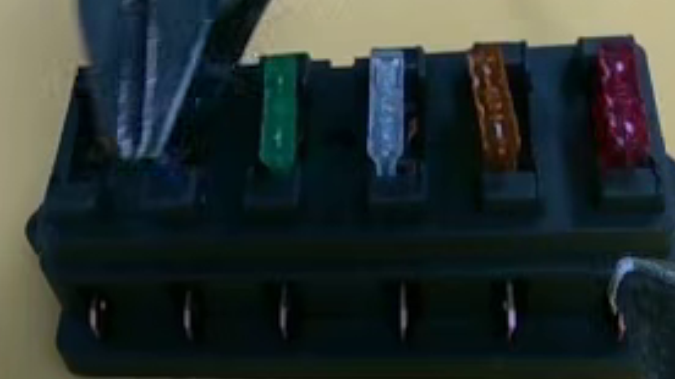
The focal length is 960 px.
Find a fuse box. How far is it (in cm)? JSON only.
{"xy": [404, 213], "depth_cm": 13.6}
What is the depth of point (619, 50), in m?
0.143
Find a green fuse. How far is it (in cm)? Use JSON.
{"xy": [280, 69], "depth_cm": 14.7}
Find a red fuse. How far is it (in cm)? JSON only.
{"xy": [622, 128], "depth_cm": 13.5}
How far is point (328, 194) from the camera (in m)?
0.140
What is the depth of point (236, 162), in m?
0.144
